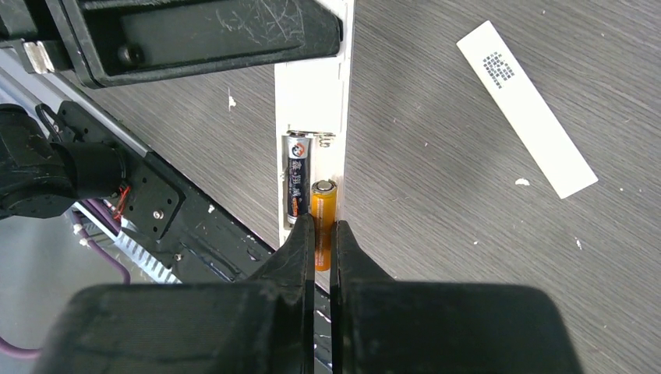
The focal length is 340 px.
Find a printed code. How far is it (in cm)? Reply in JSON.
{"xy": [498, 70], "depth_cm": 26.7}
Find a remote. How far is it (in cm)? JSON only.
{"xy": [310, 93], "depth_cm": 13.0}
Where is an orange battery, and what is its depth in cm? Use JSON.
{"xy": [323, 211], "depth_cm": 13.2}
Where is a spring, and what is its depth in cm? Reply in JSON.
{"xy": [326, 140], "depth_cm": 13.7}
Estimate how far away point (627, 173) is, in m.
0.25
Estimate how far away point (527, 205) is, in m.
0.27
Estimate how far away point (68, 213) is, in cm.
42.6
